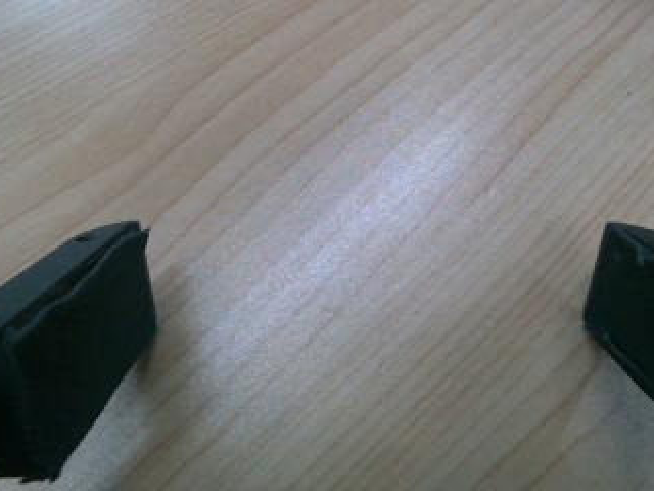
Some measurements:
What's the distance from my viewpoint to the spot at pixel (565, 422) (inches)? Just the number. 3.5
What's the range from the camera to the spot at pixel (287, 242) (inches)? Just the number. 4.1
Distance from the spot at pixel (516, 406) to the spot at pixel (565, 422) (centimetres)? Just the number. 1.0
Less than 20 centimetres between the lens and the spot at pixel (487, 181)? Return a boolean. True
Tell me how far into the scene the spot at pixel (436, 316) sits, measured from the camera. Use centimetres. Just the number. 9.7
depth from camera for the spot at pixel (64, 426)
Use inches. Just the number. 2.5
